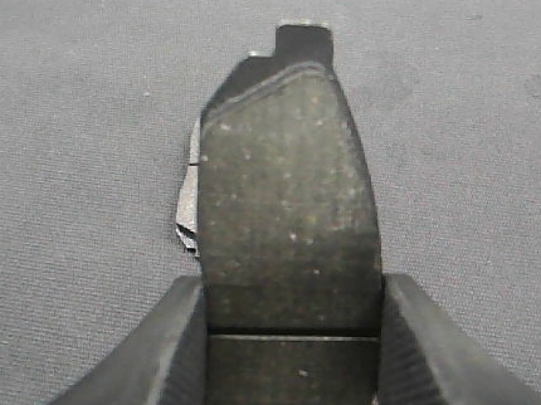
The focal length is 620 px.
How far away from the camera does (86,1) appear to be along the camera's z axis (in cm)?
50.7

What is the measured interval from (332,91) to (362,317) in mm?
43

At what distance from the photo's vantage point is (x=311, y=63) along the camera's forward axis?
0.387ft

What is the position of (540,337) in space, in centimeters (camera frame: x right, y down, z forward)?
(13.6, 6.8, 31.4)

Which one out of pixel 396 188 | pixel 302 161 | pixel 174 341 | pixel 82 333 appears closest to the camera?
pixel 174 341

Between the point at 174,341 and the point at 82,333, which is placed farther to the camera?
the point at 82,333

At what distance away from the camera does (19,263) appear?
14.42 inches

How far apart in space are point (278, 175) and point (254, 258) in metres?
0.016

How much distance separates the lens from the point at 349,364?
0.122m

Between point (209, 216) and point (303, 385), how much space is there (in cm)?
3.8

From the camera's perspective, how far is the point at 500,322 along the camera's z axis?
0.321 metres

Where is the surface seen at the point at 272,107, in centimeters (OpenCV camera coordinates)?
(0.0, -1.8, 11.6)

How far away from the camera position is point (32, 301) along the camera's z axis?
13.85 inches

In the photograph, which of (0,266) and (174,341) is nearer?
(174,341)

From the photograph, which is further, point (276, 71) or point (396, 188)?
point (396, 188)

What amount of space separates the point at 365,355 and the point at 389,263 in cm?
23.0

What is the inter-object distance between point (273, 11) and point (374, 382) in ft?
1.327

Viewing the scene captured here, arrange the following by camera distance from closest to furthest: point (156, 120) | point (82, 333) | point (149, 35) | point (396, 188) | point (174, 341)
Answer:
point (174, 341) → point (82, 333) → point (396, 188) → point (156, 120) → point (149, 35)

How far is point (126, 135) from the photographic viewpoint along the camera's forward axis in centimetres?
41.7

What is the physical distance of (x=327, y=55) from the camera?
0.401 feet

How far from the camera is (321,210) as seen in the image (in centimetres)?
11.5

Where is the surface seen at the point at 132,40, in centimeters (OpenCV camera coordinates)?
(-10.6, -12.4, 47.4)

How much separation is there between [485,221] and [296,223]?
0.880 feet
